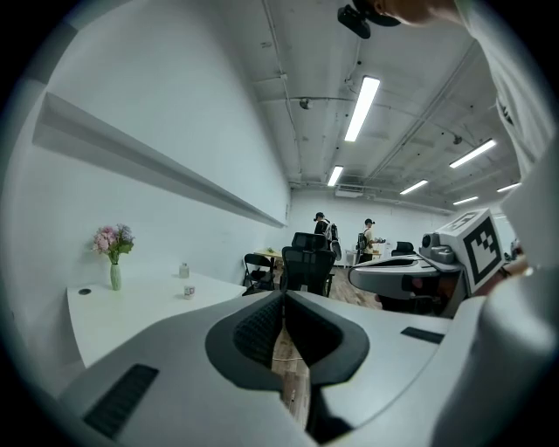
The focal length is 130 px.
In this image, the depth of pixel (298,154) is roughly 3.13m.
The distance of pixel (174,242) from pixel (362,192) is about 5.36m.
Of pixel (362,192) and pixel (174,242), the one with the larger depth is pixel (362,192).
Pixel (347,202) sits 4.99m from the camera.
